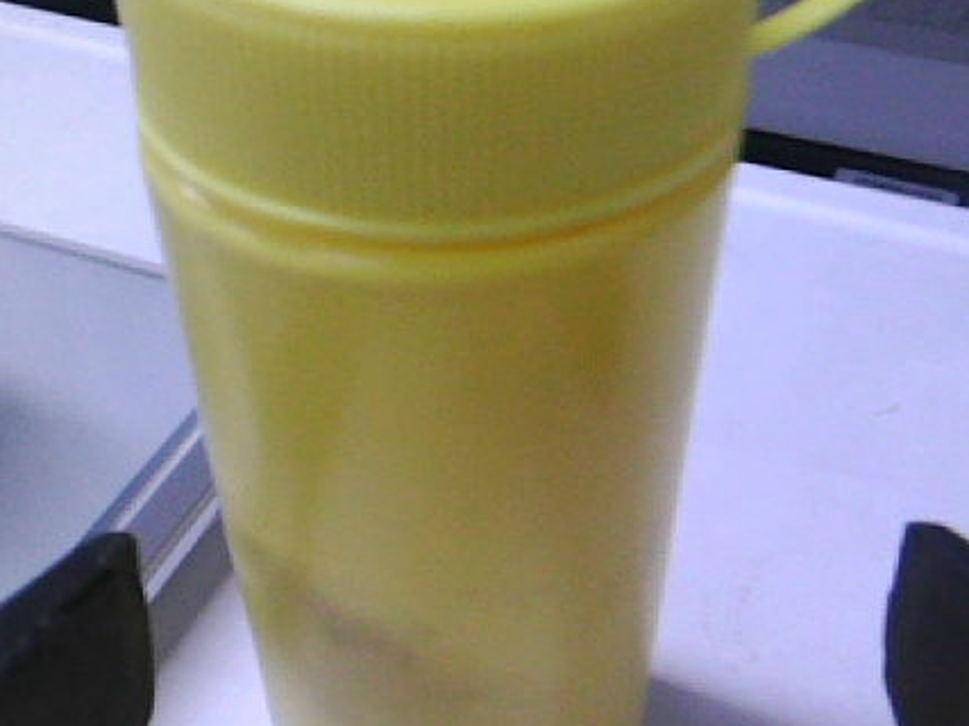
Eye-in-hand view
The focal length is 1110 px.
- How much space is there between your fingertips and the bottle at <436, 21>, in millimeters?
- 62 millimeters
